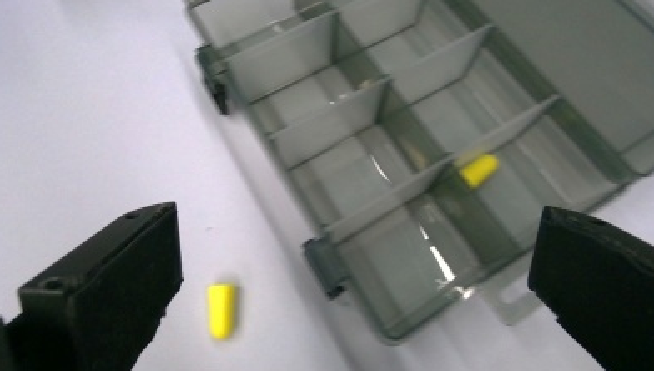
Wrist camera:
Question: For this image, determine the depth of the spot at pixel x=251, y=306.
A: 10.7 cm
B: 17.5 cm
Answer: B

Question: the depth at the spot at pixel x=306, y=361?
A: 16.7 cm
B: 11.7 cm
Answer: A

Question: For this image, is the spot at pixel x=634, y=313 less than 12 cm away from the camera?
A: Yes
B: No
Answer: A

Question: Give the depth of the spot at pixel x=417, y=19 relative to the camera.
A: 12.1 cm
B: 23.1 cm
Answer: B

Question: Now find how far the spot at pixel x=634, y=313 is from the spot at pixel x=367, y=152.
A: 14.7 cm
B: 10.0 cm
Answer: A

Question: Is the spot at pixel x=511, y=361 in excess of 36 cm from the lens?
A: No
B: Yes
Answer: A

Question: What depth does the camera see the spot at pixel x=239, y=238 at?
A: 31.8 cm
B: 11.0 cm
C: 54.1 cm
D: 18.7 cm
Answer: D

